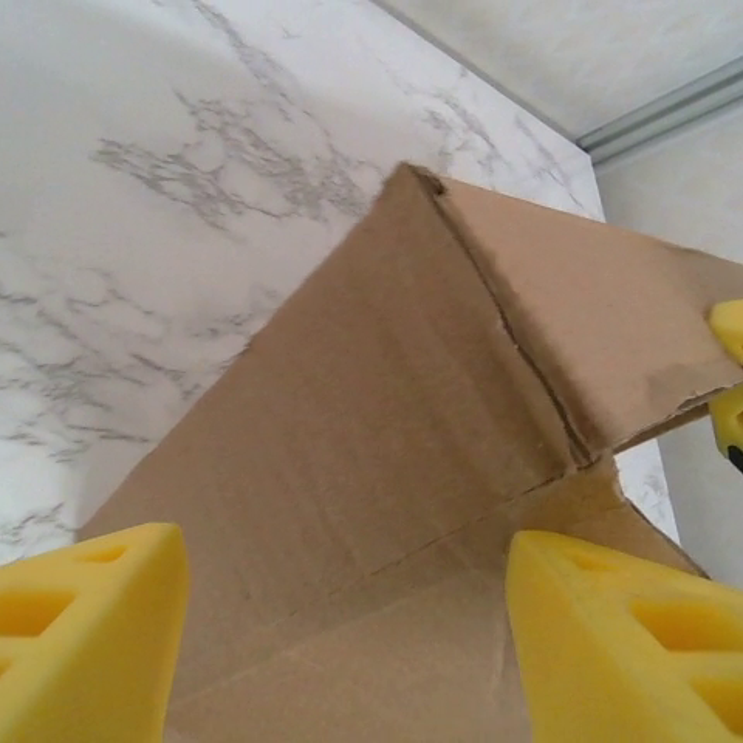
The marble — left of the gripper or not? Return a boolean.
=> true
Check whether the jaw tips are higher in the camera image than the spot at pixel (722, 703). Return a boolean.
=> true
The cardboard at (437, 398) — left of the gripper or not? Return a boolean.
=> false
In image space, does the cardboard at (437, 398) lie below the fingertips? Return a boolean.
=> false
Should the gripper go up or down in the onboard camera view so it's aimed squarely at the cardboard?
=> up
